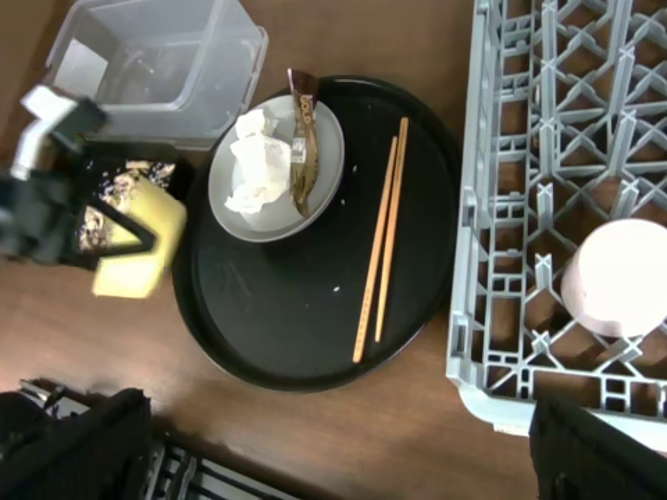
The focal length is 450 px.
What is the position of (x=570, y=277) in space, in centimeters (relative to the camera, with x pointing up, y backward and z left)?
(-1.9, -31.5, -16.7)

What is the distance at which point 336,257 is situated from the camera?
0.485 meters

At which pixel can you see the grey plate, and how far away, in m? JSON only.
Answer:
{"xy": [331, 164], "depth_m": 0.499}

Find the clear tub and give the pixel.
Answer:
(154,63)

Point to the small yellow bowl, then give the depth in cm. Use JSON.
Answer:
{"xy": [131, 278], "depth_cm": 42.8}

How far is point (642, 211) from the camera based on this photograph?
36.6cm

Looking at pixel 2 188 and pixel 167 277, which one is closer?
pixel 2 188

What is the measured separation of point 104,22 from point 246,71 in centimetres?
28.7

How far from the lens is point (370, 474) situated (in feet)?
1.351

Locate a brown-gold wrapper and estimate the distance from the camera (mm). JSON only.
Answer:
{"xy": [302, 132], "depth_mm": 517}

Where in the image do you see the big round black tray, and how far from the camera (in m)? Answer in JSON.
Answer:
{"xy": [286, 320], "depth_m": 0.491}

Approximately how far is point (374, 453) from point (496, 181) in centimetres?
27.8

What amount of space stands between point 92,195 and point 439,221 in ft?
1.015

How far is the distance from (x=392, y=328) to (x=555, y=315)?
144 millimetres

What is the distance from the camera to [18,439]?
40.4 centimetres

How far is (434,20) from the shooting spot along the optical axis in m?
0.522

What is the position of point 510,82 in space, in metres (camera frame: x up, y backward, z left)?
(0.166, -0.443, -0.176)

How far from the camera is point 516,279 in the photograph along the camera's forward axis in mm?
391

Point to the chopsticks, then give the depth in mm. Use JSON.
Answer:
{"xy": [378, 238], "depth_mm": 465}

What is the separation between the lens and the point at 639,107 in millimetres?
379

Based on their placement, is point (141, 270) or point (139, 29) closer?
point (141, 270)

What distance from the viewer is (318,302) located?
48.0 cm
